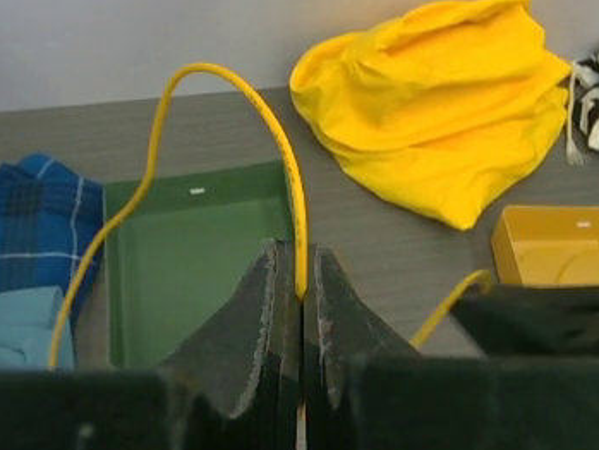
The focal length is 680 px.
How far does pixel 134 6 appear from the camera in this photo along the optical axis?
0.696 meters

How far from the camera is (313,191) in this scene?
2.460 ft

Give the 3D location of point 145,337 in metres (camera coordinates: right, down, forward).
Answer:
(-0.148, 0.107, 0.657)

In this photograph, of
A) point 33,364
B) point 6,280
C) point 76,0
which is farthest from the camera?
point 76,0

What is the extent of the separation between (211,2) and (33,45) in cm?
20.2

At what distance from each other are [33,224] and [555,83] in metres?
0.563

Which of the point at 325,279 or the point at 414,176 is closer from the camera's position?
the point at 325,279

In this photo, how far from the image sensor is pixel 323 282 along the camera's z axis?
11.4 cm

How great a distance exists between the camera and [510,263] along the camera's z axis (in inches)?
26.16

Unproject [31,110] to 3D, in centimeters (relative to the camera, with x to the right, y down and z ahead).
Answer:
(-32.1, -13.7, 80.6)

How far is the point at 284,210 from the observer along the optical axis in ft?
2.404

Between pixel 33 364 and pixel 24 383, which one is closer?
pixel 24 383

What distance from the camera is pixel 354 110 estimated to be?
72.1 cm

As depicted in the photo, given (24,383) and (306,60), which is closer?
(24,383)

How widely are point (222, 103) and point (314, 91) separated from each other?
15.6 centimetres

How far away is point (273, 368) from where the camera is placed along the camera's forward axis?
81mm

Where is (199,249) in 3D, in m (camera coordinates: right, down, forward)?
(-0.103, 0.025, 0.707)

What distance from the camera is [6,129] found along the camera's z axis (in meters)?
0.789

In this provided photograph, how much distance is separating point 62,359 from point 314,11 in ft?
1.438

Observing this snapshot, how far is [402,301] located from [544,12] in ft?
1.277

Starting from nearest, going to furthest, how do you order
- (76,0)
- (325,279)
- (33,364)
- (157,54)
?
(325,279) → (33,364) → (76,0) → (157,54)

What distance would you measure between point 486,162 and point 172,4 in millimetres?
373

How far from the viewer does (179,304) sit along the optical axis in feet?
2.214
